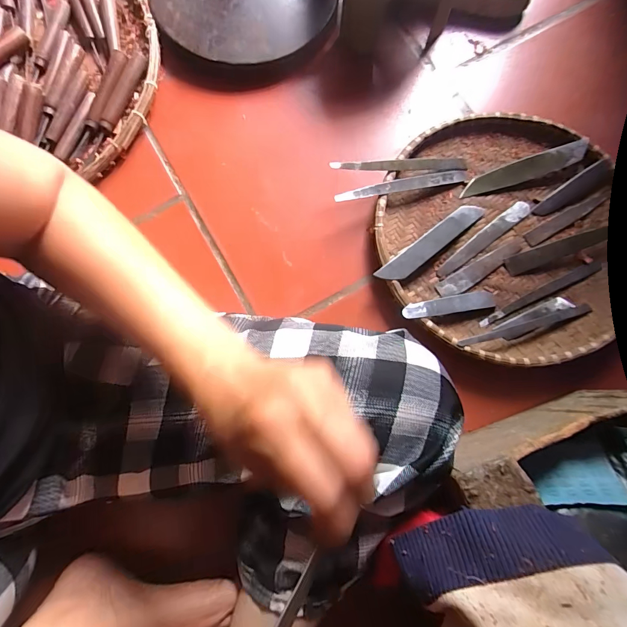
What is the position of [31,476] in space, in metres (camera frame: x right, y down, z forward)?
(-0.230, 0.133, 0.304)

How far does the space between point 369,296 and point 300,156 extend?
0.718ft

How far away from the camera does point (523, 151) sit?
1.670ft

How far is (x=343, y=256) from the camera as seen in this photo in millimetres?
489

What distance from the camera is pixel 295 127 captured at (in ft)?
1.71

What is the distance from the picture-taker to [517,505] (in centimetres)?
30.2

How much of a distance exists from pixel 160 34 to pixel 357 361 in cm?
54.4

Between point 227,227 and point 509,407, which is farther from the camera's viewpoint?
point 227,227

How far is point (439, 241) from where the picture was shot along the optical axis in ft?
1.54

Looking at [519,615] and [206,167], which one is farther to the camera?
[206,167]

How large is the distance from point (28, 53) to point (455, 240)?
0.65 metres

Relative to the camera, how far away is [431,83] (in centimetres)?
54.3

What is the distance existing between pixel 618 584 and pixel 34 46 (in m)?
0.86

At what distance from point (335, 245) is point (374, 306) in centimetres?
9.7

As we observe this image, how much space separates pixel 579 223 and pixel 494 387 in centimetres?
24.3

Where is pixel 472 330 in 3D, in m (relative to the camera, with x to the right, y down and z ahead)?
(0.196, 0.020, 0.459)

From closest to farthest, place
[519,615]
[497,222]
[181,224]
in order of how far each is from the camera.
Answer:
[519,615]
[497,222]
[181,224]

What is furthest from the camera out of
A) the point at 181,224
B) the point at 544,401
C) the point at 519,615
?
the point at 181,224

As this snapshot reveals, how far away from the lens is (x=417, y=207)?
49.8cm

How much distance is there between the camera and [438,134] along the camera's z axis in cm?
50.0

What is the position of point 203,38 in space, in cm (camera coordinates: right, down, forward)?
(-14.9, -37.2, 50.5)

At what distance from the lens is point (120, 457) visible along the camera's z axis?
0.33 meters
